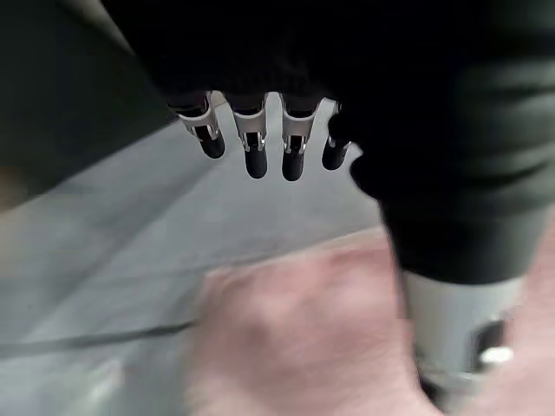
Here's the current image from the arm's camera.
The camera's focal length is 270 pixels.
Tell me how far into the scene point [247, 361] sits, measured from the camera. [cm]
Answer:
28.8
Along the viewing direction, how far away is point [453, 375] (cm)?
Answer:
8.2
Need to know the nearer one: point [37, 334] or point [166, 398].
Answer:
point [166, 398]
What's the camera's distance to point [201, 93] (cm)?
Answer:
9.8
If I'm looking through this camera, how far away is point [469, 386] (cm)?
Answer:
8.3
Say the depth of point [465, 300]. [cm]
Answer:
6.6
